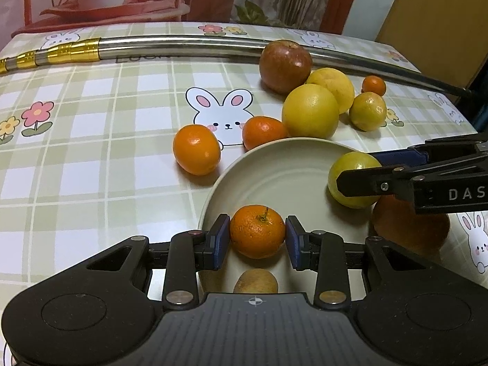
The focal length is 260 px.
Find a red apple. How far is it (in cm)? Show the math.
Position in the image: (284, 63)
Edges: (262, 51), (305, 80)
Span in pixels = √((305 - 262)² + (80 - 51)²) = 52 px
Real span ≈ 5.7 cm
Distance from the camera = focal length × real span / span in pixels = 260 × 5.7 / 52 = 28.5 cm
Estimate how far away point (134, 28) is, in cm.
34.9
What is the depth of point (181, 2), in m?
0.527
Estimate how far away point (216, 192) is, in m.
0.164
